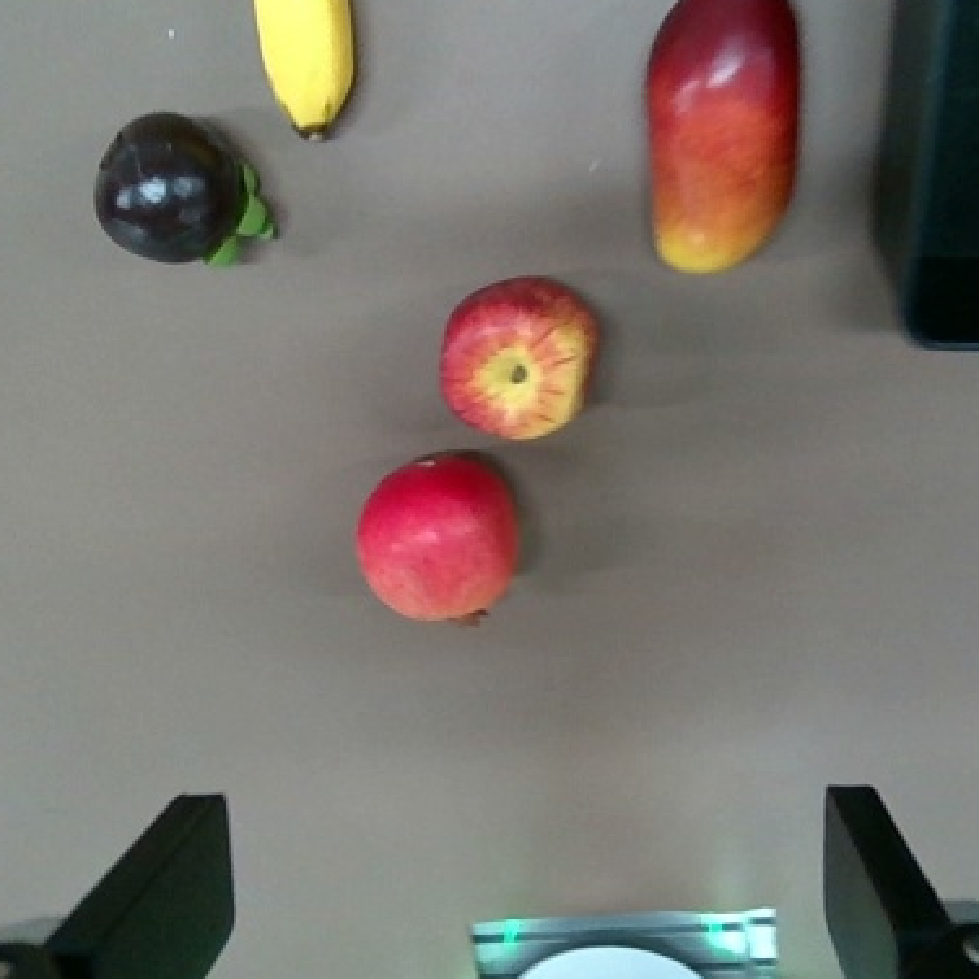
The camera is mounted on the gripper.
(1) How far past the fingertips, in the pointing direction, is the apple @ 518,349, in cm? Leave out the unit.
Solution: 26.8
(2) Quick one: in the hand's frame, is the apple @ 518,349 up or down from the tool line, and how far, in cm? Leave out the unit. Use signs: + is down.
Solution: -7.4
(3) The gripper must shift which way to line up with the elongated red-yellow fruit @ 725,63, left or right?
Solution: right
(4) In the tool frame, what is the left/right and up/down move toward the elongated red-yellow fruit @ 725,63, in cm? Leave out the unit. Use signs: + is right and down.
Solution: 5.7, -17.9
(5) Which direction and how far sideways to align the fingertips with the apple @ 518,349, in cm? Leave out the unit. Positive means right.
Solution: -2.4
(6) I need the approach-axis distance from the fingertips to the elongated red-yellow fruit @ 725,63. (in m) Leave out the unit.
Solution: 0.223
